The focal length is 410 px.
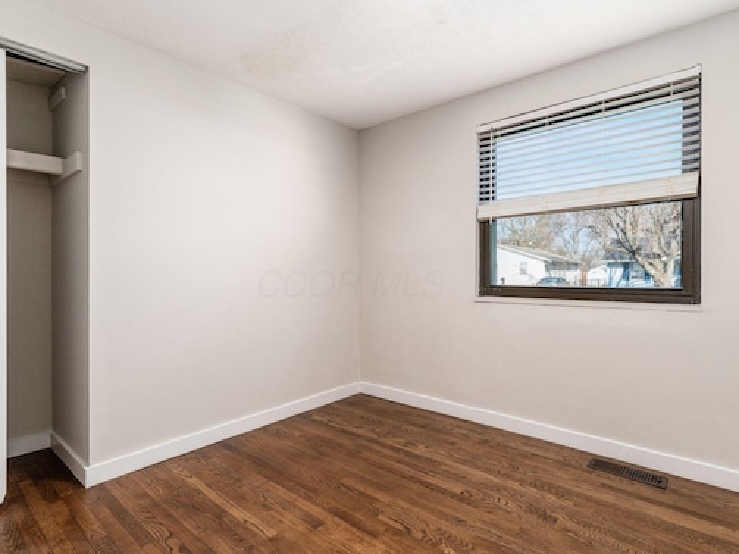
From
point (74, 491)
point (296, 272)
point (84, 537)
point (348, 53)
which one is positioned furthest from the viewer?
point (296, 272)

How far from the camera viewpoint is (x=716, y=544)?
192 centimetres

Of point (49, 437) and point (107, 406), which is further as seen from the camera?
point (49, 437)

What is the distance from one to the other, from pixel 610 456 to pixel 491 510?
1.14m

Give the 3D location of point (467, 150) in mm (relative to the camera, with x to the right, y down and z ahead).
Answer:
(796, -1032, 3445)

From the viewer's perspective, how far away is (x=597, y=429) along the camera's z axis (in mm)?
2847

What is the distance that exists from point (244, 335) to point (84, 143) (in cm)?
163

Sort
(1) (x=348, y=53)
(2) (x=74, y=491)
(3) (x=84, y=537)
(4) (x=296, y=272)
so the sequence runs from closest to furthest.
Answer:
(3) (x=84, y=537) < (2) (x=74, y=491) < (1) (x=348, y=53) < (4) (x=296, y=272)

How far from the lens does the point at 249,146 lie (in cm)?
317

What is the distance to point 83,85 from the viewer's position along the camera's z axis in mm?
2399

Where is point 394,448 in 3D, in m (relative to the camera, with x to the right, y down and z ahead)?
(0.17, 1.20, 2.87)

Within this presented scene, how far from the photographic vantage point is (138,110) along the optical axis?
2.53 metres

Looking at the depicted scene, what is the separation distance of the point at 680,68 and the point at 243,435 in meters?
3.74

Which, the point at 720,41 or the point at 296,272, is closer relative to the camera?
the point at 720,41

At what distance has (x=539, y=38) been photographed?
2.61 metres

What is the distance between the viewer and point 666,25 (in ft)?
8.30

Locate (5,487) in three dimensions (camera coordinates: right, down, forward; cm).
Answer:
(-191, 110, 206)

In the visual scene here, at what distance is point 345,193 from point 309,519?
114 inches

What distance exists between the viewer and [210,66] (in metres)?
2.85

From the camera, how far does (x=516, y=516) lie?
209 cm

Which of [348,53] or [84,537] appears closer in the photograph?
[84,537]

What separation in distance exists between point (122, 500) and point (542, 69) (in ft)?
12.5

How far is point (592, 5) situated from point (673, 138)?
95 cm
